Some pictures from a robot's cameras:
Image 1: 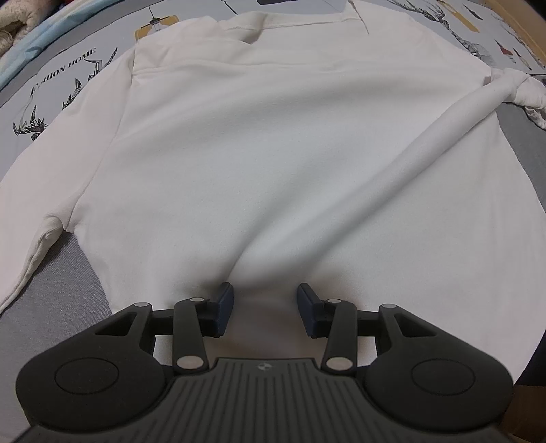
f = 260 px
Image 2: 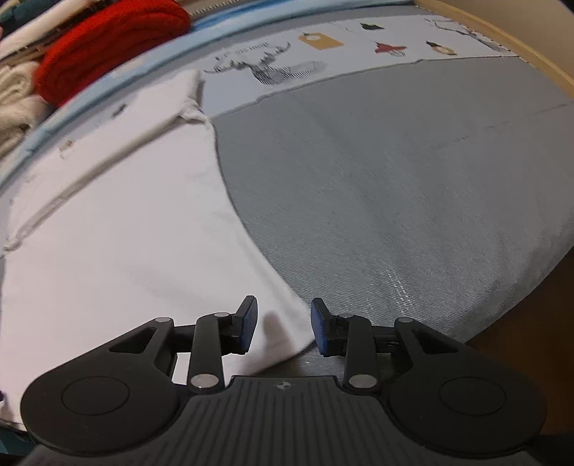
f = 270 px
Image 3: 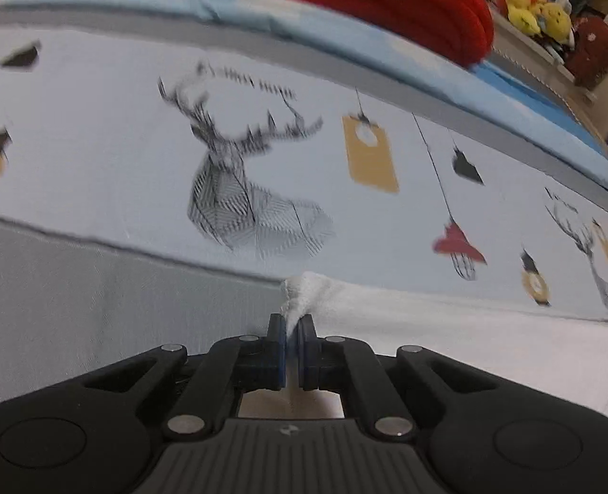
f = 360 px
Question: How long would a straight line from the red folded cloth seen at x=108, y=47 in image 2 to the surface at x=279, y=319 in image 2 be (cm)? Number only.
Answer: 92.9

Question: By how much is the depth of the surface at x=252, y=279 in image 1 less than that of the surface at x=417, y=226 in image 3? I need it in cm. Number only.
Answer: 19.9

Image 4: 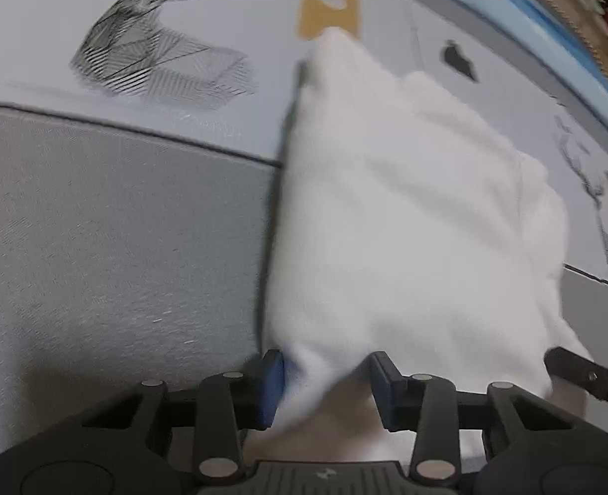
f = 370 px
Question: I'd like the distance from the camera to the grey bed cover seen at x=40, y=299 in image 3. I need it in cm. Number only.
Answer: 18.1

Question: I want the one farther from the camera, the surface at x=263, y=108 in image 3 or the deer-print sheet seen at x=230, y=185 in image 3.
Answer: surface at x=263, y=108 in image 3

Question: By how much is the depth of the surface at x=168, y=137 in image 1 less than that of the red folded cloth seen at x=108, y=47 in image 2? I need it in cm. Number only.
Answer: 36.7

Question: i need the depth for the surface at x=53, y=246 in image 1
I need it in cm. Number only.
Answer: 14.8

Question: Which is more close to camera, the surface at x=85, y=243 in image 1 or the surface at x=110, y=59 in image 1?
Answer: surface at x=85, y=243 in image 1

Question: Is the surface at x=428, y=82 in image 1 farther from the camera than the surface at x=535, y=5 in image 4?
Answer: No.

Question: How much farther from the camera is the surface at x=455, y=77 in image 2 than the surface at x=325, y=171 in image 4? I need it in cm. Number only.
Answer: 13.9

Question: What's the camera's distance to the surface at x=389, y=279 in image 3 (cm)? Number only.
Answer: 29.1

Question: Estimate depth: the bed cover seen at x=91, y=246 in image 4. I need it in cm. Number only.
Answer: 15.4

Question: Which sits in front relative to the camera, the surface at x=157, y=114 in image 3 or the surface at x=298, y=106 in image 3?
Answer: surface at x=157, y=114 in image 3

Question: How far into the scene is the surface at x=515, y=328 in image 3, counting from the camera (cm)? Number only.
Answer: 29.7

